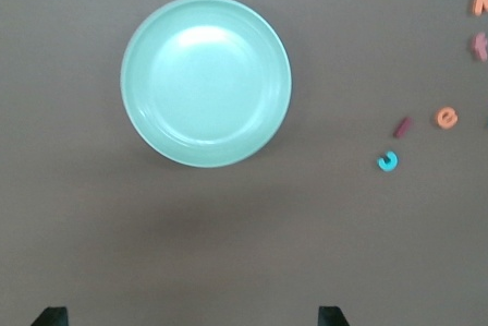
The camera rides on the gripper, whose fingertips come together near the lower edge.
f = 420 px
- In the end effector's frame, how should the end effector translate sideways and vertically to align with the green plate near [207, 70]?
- left 7 mm / up 135 mm
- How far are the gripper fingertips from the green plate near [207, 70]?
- 382 mm
